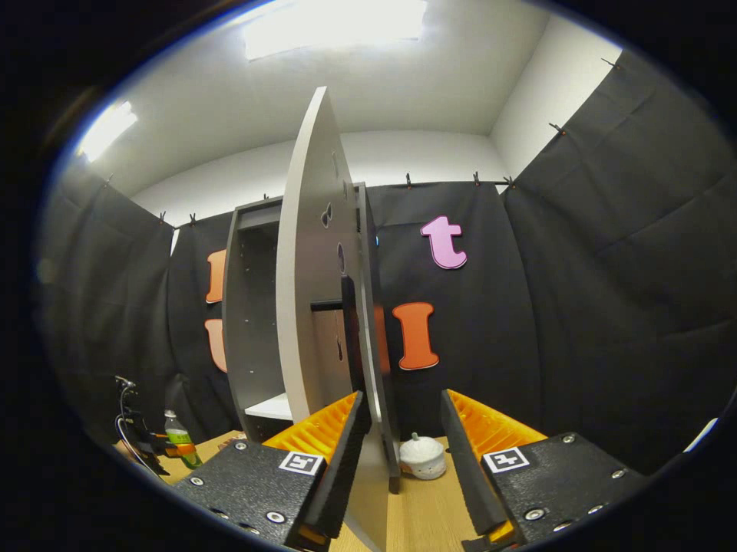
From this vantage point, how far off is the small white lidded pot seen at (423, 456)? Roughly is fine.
43cm.
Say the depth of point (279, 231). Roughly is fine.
16cm.
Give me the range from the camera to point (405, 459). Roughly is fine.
44cm.
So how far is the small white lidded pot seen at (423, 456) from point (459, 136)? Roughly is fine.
281cm.
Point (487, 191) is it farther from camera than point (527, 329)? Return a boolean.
True
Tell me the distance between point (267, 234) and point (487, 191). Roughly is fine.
108cm.
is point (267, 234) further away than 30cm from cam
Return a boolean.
True
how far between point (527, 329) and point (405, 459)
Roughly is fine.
73cm.
